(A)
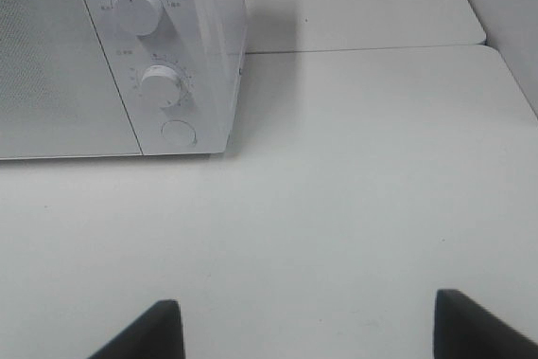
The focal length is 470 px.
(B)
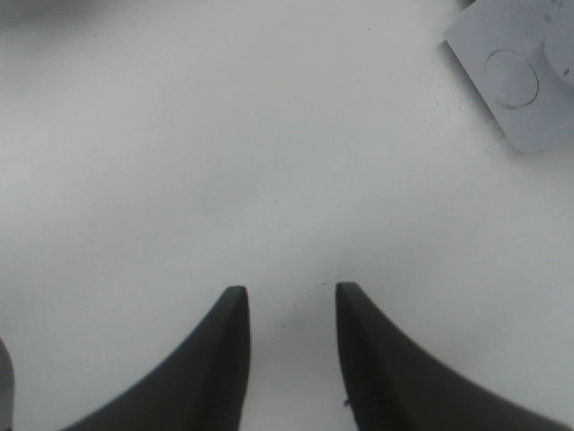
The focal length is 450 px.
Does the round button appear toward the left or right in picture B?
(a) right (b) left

(a)

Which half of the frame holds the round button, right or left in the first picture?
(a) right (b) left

(b)

